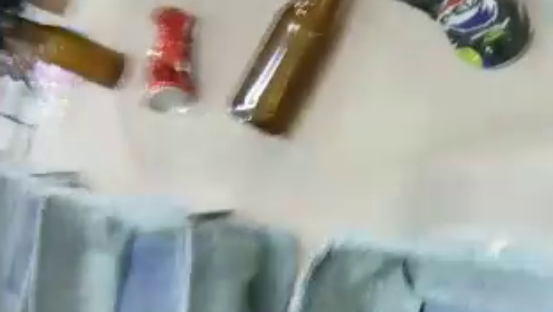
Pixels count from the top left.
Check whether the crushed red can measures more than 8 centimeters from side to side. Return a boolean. False
